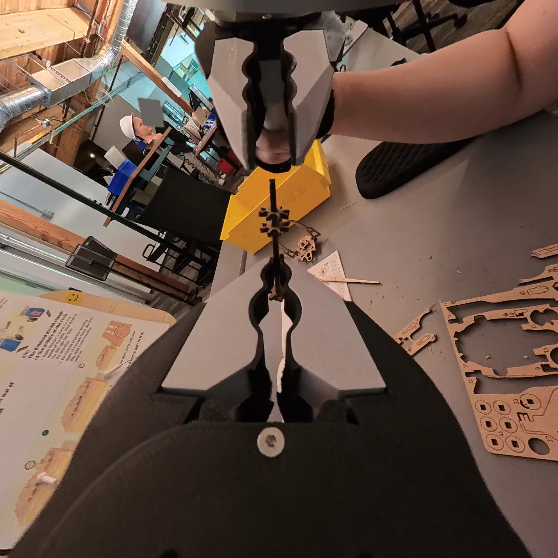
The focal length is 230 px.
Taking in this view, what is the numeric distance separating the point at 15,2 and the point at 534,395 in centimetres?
616.0

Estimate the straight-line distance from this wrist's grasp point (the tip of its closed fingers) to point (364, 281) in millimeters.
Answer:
229

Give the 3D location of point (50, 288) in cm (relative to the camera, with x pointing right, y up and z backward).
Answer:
(-318.6, -13.6, -325.9)

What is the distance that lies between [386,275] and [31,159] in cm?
640.1

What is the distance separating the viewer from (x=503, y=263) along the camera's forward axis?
23.7 centimetres

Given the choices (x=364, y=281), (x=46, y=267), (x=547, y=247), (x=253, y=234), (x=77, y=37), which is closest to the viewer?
(x=547, y=247)

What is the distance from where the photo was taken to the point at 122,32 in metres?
4.277

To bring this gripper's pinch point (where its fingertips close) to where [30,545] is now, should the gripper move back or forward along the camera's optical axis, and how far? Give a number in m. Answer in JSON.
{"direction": "back", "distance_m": 0.112}

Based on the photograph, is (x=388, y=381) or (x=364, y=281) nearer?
(x=388, y=381)

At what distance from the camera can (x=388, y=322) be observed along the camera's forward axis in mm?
294

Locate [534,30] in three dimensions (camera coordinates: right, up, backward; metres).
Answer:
(0.239, 0.232, -0.219)

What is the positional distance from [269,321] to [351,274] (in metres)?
0.187

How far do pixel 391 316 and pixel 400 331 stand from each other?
0.080 ft

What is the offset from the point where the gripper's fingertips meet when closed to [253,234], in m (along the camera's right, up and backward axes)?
(-0.064, 0.099, -0.437)

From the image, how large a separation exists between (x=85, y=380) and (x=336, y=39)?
19.12 inches

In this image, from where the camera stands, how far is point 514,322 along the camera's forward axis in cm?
21.1

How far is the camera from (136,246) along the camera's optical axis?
15.725 feet

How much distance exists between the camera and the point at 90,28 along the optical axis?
401.4 centimetres

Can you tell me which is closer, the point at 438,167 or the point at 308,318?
the point at 308,318

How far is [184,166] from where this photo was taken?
14.709 feet

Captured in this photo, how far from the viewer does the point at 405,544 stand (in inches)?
1.49

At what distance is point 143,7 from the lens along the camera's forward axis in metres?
4.300

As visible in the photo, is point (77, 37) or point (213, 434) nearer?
point (213, 434)

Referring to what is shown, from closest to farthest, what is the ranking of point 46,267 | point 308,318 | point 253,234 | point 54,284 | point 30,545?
point 30,545
point 308,318
point 253,234
point 54,284
point 46,267

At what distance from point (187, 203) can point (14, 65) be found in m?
5.234

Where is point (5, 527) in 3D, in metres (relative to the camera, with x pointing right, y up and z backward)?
(-0.297, -0.271, -0.255)

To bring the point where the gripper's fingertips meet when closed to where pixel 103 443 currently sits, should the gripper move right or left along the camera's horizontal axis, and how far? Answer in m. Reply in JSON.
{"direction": "left", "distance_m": 0.040}
